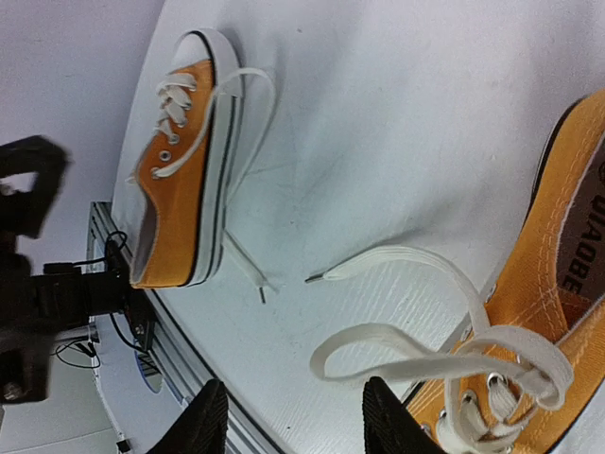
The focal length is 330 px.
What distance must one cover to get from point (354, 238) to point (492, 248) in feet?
0.28

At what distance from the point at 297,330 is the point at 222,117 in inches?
7.13

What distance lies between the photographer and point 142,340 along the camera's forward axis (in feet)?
1.28

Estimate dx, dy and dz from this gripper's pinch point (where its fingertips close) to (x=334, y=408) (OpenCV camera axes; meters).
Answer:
(0.026, 0.080, 0.118)

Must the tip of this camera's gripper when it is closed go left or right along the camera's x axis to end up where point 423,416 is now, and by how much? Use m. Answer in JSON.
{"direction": "right", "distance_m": 0.056}

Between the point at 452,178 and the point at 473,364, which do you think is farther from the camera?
the point at 452,178

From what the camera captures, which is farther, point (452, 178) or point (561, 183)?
point (452, 178)

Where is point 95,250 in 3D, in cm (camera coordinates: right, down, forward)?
(-37.5, 4.3, 53.4)

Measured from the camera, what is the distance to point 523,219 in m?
0.13

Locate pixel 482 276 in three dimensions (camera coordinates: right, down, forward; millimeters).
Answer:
(96, 25, 148)

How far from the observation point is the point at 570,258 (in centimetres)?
10.4

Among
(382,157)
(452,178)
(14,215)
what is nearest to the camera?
(14,215)

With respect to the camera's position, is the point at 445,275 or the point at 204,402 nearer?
the point at 204,402

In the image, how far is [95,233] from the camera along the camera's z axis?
533 mm

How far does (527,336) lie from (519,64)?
135 mm

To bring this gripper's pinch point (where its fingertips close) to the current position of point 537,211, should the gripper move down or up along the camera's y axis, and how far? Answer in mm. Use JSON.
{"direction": "up", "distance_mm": 57}

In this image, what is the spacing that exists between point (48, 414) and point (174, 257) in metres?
1.57

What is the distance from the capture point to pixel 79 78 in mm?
397

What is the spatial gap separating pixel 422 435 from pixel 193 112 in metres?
0.27

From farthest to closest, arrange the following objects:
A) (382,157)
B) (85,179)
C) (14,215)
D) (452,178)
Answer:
(85,179)
(382,157)
(452,178)
(14,215)

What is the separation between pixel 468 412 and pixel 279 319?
0.551 ft

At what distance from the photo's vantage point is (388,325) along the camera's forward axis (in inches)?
6.20

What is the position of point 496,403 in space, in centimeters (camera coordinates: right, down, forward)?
(7.1, 6.2, 8.8)

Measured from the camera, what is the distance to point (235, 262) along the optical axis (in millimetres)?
275

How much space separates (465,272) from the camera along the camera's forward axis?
0.506 ft

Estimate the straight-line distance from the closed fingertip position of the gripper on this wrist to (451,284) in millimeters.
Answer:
106

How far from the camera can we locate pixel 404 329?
178mm
